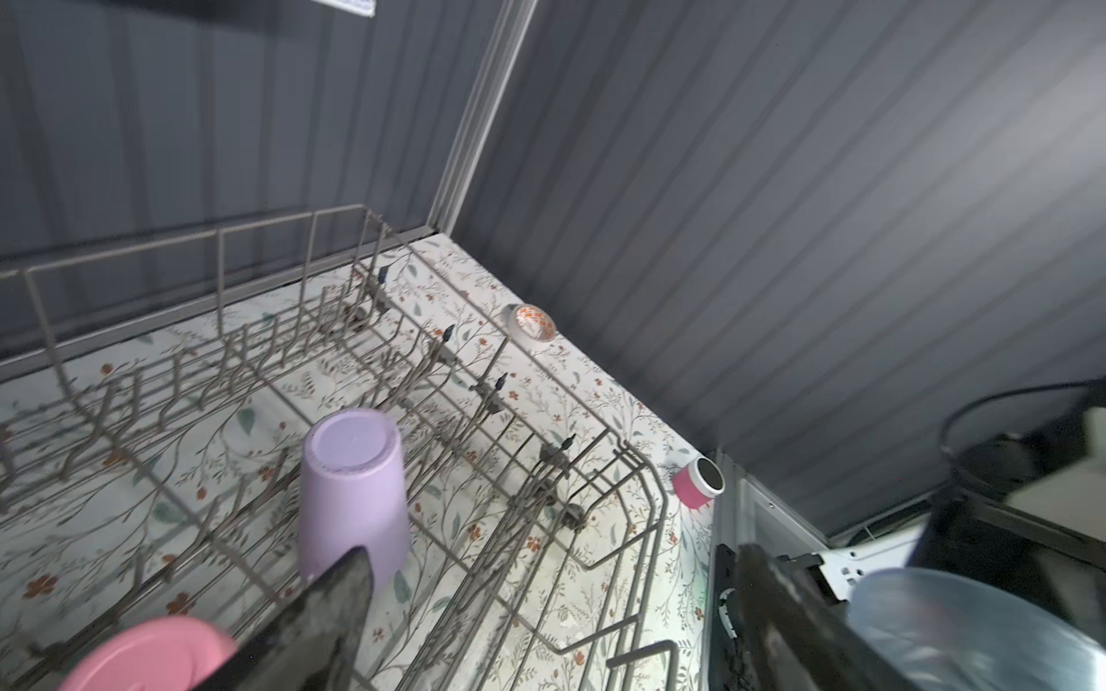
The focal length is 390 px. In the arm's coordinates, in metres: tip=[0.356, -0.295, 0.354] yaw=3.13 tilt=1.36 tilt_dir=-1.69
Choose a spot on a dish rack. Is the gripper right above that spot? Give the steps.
Dish rack: at (216, 423)
Going straight down, the gripper lands: below the picture
Offset right in the picture ≈ -0.201 m
Offset up in the picture ≈ 0.210 m
Picture right, in the arm's axes = (cos(yaw), sin(yaw)) = (cos(3.13), sin(3.13)) = (-1.000, 0.012)
Picture up, in the arm's axes = (-sin(yaw), cos(yaw)) = (-0.012, -1.000)
Move = offset right * picture right + offset up * picture up = -0.201 * (-1.000, 0.012) + 0.210 * (-0.012, -1.000) = (0.198, -0.212) m
Target = tip + move = (0.356, -0.295) + (0.198, -0.212) = (0.554, -0.507) m
Distance to move = sqrt(0.198^2 + (-0.212)^2) = 0.290 m
Lined up (within 0.02 m)? 0.290 >= 0.02, so no
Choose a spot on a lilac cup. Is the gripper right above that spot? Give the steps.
Lilac cup: at (351, 476)
Going straight down, the gripper lands: below the picture
Offset right in the picture ≈ -0.059 m
Offset up in the picture ≈ 0.102 m
Picture right, in the arm's axes = (cos(yaw), sin(yaw)) = (cos(3.13), sin(3.13)) = (-1.000, 0.012)
Picture up, in the arm's axes = (-sin(yaw), cos(yaw)) = (-0.012, -1.000)
Move = offset right * picture right + offset up * picture up = -0.059 * (-1.000, 0.012) + 0.102 * (-0.012, -1.000) = (0.058, -0.103) m
Target = tip + move = (0.356, -0.295) + (0.058, -0.103) = (0.414, -0.398) m
Distance to move = sqrt(0.058^2 + (-0.103)^2) = 0.118 m
Lined up (within 0.02 m)? 0.118 >= 0.02, so no
